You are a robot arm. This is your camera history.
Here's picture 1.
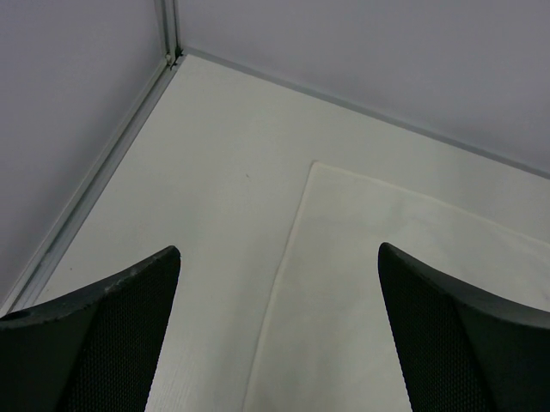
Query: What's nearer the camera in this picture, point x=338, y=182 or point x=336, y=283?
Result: point x=336, y=283
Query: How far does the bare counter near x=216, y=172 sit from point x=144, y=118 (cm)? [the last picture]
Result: around 17.4 cm
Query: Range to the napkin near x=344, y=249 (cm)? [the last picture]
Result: around 53.4 cm
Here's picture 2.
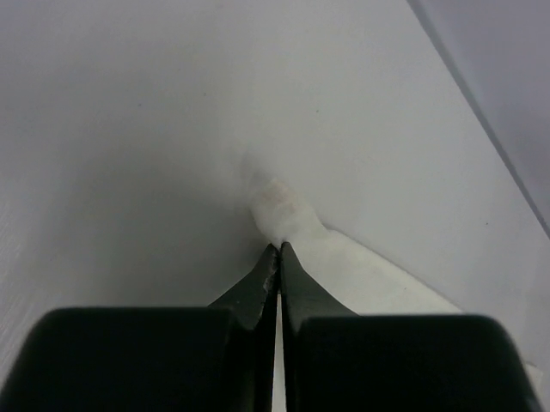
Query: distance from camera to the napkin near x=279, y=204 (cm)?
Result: around 14.8 cm
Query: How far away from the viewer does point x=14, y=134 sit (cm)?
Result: around 9.1 cm
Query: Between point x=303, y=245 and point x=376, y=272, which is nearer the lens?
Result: point x=303, y=245
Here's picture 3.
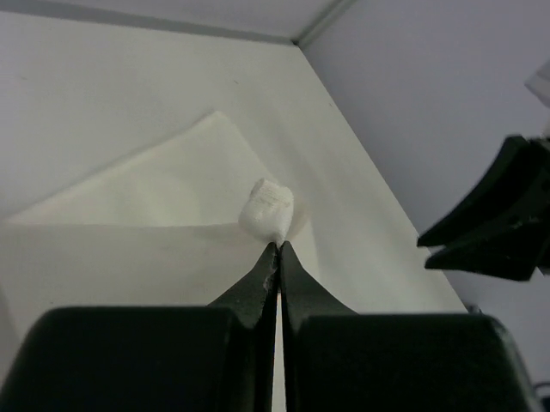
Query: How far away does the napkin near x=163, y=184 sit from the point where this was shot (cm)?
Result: around 30.3 cm
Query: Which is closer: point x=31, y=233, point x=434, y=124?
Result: point x=31, y=233
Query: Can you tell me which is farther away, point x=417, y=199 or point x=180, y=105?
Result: point x=417, y=199
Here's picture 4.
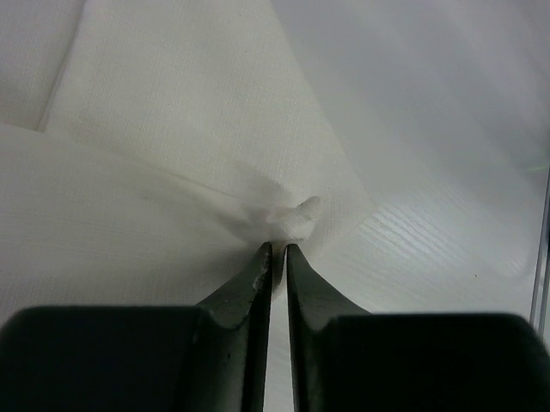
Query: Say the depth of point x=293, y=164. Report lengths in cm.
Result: around 17.6 cm
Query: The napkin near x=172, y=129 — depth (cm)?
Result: around 14.4 cm
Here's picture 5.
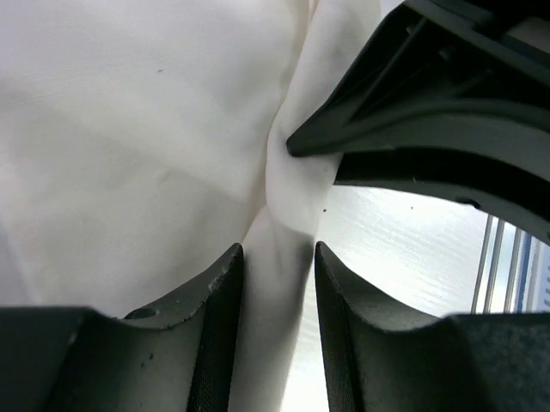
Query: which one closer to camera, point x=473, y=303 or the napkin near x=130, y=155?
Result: the napkin near x=130, y=155
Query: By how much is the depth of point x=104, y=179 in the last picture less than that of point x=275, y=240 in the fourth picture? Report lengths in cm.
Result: 2.4 cm
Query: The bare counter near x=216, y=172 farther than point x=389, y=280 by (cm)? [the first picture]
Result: around 42.4 cm
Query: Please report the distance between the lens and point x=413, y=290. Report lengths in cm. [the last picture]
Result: around 23.2 cm
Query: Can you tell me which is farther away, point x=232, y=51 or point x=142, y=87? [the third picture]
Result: point x=232, y=51
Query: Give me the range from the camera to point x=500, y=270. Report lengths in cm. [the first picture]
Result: around 56.9 cm
